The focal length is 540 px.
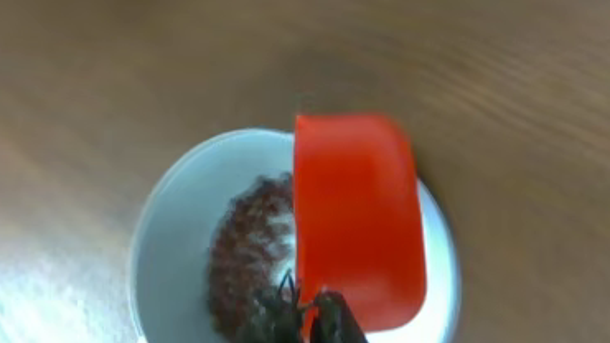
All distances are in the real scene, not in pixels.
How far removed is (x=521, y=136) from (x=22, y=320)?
1.216 ft

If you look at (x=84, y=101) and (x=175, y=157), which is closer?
(x=175, y=157)

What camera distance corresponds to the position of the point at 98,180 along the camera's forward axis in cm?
40.9

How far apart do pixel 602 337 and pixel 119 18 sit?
409mm

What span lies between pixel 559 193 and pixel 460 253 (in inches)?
2.29

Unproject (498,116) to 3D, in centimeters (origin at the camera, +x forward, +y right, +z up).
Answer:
(29.2, 10.7, 3.1)

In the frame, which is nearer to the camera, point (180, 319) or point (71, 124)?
point (180, 319)

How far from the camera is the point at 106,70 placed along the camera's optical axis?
43.6 centimetres

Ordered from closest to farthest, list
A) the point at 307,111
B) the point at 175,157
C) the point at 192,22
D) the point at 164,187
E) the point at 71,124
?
1. the point at 164,187
2. the point at 307,111
3. the point at 175,157
4. the point at 192,22
5. the point at 71,124

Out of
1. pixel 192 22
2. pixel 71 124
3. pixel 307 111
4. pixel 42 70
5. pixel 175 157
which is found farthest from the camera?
pixel 42 70

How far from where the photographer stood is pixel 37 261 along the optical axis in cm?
41.6

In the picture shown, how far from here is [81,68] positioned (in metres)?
0.450

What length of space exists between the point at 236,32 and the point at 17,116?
8.96 inches

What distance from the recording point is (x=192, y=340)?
0.878 feet

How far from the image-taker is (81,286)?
390 millimetres

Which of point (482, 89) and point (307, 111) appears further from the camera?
point (307, 111)

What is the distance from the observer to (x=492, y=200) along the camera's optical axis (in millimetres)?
283

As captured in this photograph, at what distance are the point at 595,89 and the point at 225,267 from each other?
0.215 m

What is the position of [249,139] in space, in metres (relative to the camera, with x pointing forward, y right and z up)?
(0.258, -0.027, 0.016)

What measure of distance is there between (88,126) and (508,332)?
337 mm

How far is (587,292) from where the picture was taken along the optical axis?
0.256m

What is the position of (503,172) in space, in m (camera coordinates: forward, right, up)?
(0.284, 0.105, 0.000)

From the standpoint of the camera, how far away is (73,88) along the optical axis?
0.449 metres
